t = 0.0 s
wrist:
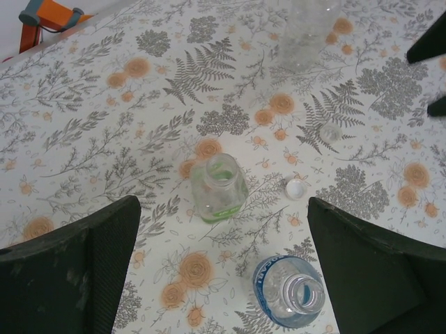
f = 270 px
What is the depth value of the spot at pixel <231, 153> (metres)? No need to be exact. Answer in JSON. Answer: {"value_m": 0.42}
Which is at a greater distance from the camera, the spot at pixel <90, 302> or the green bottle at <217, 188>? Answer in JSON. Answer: {"value": "green bottle at <217, 188>"}
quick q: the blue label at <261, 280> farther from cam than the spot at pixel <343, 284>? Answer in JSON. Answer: {"value": true}
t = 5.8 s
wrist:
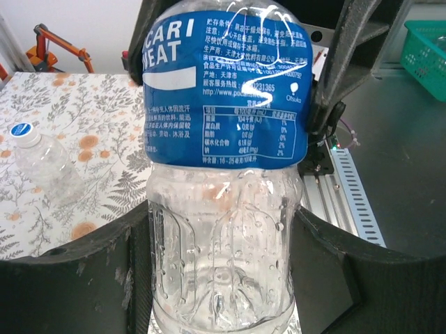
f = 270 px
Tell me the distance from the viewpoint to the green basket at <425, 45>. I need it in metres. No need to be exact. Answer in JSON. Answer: {"value_m": 0.68}
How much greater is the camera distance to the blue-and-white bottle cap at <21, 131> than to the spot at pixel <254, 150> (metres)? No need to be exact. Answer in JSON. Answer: {"value_m": 0.28}
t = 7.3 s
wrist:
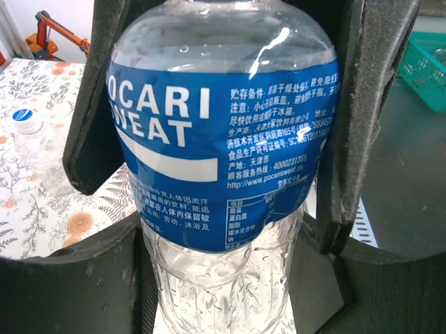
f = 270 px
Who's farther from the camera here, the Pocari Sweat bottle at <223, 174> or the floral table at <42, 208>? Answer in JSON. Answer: {"value": "floral table"}
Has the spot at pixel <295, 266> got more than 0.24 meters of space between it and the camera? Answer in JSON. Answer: {"value": false}
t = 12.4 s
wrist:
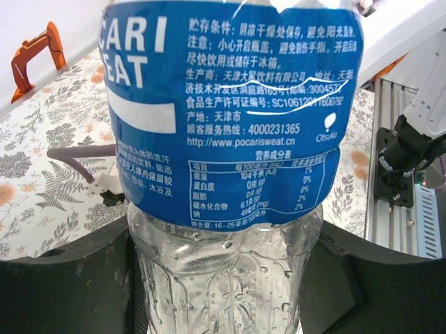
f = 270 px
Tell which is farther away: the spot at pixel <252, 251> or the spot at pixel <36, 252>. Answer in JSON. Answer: {"value": "spot at pixel <36, 252>"}
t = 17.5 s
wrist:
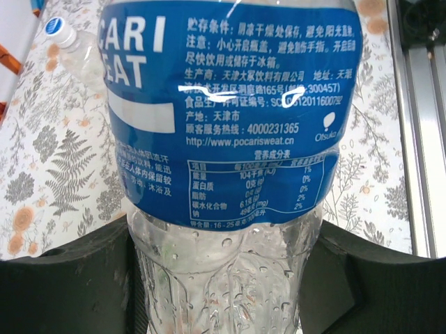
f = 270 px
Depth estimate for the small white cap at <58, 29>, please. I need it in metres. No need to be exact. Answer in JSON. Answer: {"value_m": 0.33}
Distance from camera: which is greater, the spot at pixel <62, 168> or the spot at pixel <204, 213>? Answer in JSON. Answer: {"value": "spot at pixel <62, 168>"}
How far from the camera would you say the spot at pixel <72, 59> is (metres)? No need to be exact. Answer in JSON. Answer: {"value_m": 0.37}
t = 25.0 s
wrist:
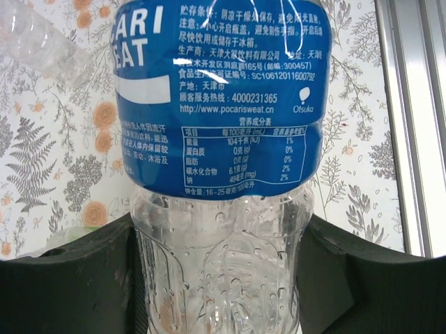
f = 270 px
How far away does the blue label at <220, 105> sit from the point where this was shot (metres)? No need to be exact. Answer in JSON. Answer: {"value_m": 0.06}
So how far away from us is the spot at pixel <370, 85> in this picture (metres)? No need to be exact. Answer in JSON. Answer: {"value_m": 0.31}
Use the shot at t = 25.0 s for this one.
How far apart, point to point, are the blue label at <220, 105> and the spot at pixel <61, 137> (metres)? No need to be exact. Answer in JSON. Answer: {"value_m": 0.43}
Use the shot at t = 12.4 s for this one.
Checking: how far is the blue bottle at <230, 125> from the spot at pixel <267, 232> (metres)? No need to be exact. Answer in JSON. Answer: {"value_m": 0.04}
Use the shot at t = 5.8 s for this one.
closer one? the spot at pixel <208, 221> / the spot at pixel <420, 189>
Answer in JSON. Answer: {"value": "spot at pixel <208, 221>"}
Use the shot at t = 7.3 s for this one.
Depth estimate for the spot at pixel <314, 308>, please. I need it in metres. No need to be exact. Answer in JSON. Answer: {"value_m": 0.09}
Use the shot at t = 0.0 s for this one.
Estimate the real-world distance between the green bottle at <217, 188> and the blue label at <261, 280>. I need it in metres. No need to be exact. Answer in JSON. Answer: {"value_m": 0.10}
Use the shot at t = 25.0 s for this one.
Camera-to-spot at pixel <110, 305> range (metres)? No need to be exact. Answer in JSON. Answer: {"value_m": 0.08}
